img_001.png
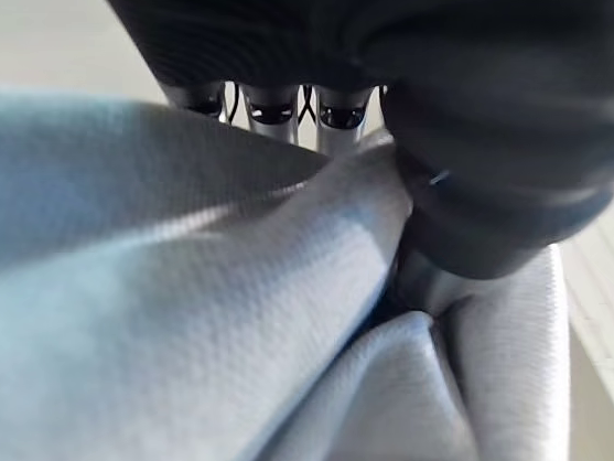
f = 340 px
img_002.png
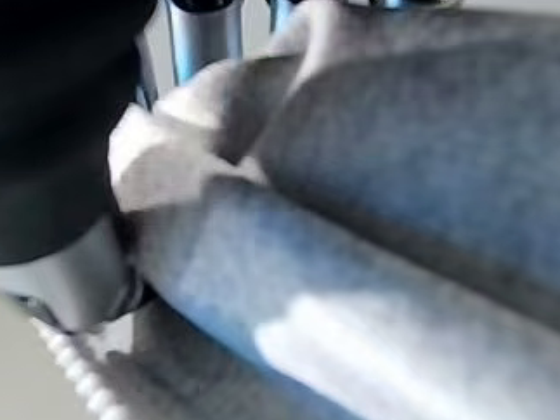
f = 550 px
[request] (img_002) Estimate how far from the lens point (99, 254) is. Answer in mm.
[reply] 89
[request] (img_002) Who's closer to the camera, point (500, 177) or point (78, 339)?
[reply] point (500, 177)
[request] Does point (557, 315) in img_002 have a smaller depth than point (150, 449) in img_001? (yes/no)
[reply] No
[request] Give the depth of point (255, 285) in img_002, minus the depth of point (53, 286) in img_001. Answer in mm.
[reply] 24
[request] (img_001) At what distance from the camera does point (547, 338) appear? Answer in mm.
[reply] 80
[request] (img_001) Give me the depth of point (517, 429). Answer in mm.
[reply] 71
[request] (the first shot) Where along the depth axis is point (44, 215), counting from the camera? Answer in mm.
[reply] 70
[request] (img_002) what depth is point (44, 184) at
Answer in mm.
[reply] 70
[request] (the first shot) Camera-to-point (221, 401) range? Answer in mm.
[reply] 57
